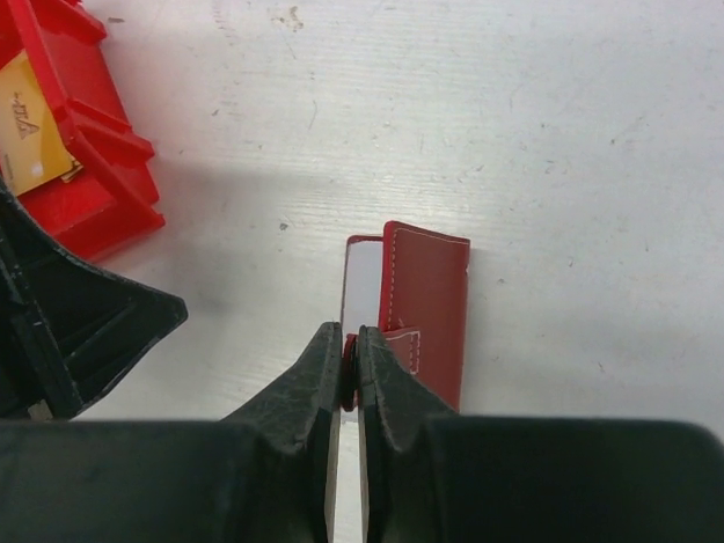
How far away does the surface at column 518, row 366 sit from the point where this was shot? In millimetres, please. 278
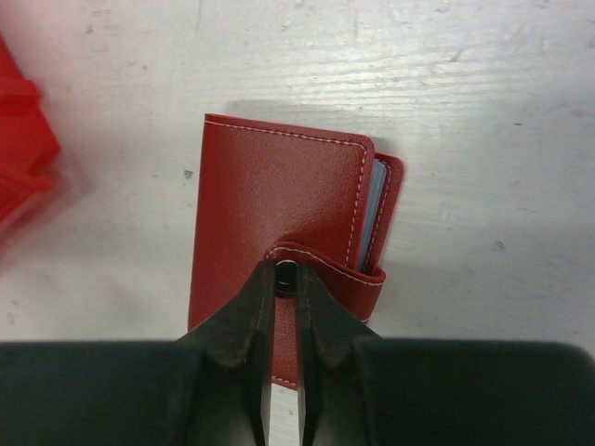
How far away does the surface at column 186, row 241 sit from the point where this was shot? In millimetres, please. 196
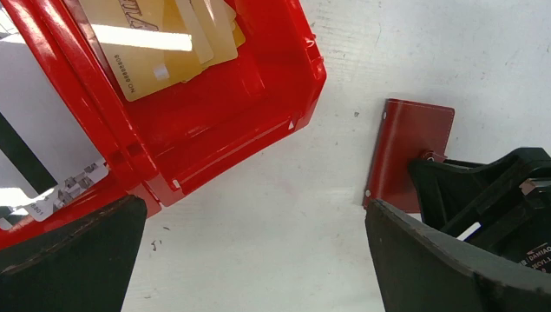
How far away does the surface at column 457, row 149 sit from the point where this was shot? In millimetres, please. 398
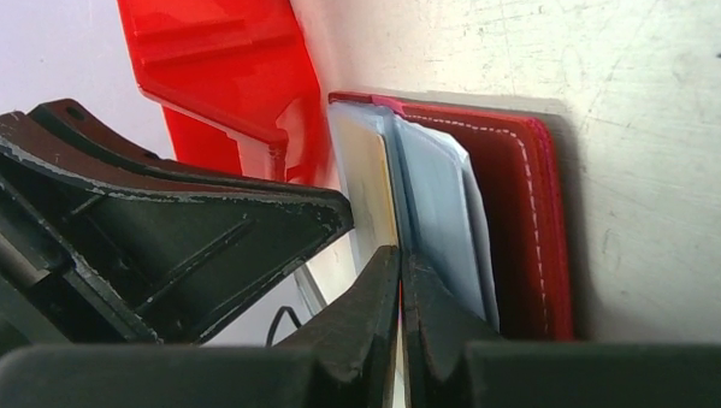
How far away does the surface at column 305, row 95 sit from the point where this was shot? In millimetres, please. 258
